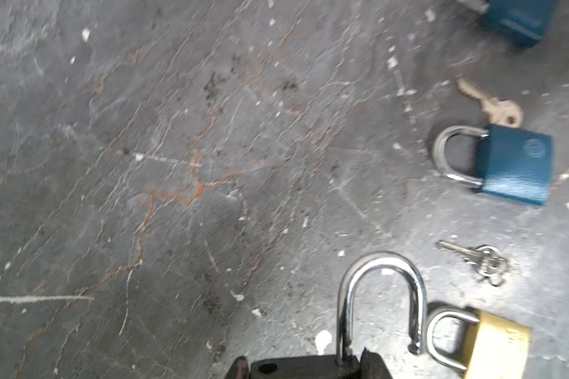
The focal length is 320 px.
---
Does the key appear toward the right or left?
right
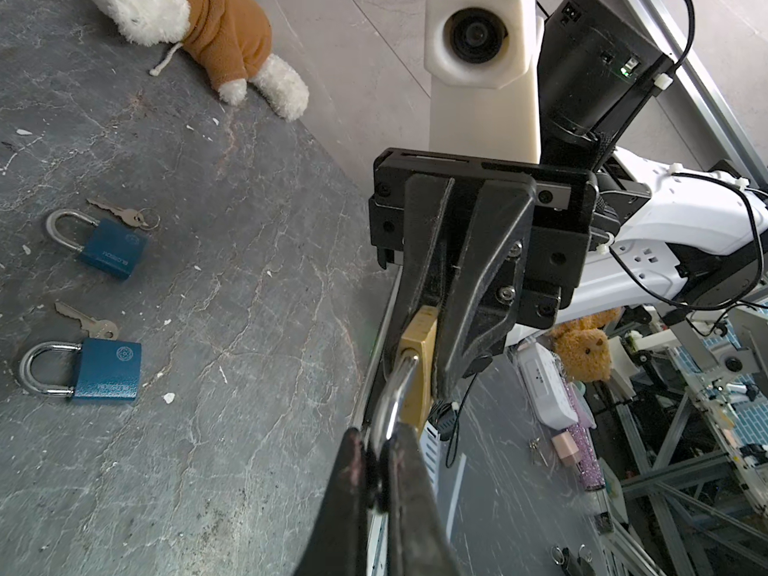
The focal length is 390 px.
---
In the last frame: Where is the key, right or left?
left
